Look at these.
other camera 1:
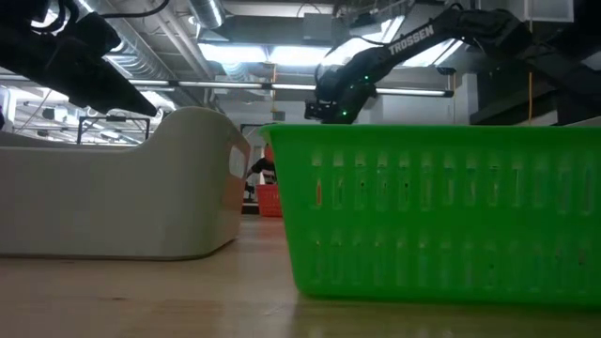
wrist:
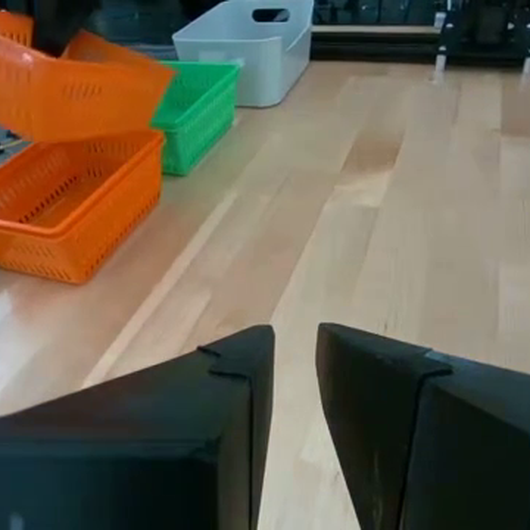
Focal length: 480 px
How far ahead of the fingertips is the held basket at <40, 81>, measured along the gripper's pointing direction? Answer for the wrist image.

About 9.0 inches

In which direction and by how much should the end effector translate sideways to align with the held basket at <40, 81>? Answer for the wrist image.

5.7 inches left

